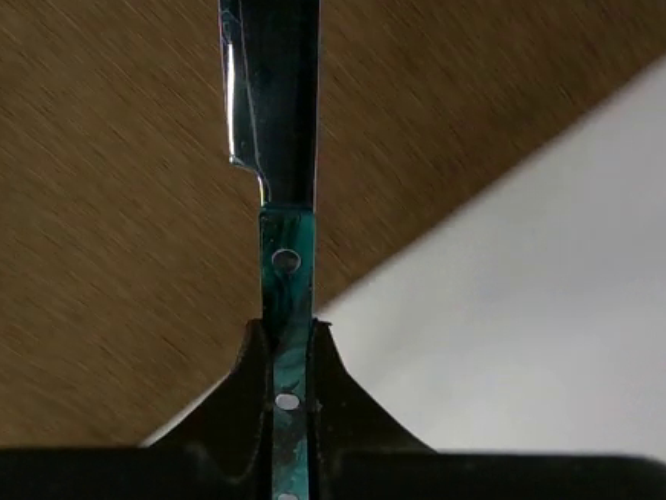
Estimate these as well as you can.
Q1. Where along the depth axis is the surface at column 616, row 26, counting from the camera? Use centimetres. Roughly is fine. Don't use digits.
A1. Eighteen centimetres.

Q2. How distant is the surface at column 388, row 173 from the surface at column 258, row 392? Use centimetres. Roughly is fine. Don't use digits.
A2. Thirteen centimetres.

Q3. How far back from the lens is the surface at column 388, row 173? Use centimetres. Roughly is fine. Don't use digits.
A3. Twenty centimetres.

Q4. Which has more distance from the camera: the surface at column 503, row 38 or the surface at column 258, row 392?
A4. The surface at column 503, row 38.

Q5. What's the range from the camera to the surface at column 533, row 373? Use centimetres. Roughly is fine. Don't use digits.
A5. Twenty-six centimetres.

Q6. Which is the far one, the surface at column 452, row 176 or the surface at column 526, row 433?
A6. The surface at column 526, row 433.

